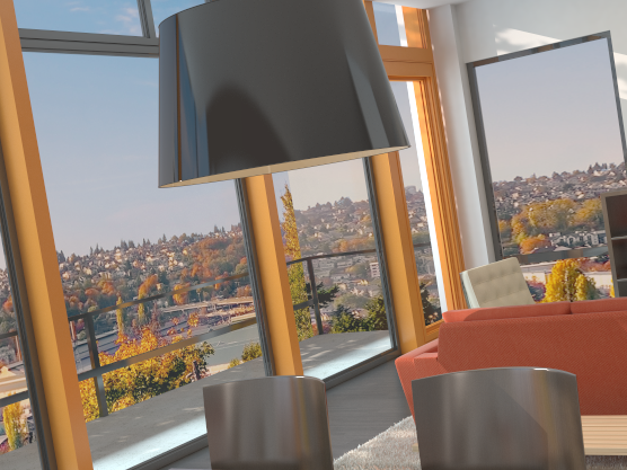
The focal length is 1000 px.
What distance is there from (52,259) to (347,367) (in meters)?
3.46

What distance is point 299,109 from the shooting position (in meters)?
1.96

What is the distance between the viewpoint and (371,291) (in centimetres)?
874

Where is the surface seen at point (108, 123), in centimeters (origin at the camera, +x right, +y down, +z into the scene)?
(-128, -70, 619)

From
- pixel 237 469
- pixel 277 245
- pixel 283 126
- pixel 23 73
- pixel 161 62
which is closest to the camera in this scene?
pixel 283 126

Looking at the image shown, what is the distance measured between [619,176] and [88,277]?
5448mm

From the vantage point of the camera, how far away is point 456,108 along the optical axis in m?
9.88

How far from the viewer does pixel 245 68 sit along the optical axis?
77.8 inches

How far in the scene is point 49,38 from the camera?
19.0ft

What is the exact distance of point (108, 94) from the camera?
20.4ft

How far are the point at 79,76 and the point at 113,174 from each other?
0.63m

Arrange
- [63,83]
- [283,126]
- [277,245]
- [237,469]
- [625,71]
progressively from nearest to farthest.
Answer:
[283,126]
[237,469]
[63,83]
[277,245]
[625,71]

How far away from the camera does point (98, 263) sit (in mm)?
5979

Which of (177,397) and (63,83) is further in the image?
(177,397)

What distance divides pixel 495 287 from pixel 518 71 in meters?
3.15

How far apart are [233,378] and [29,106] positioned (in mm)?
2519

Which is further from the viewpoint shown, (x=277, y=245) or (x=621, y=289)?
(x=621, y=289)

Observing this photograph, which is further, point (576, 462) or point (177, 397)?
point (177, 397)

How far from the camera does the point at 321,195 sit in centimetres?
823

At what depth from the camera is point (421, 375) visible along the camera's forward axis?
5.13 m

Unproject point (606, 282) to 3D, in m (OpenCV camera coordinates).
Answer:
(2.73, 0.45, 9.53)

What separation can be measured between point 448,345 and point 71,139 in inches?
101

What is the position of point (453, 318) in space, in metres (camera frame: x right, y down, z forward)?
(0.70, 0.42, 5.04)
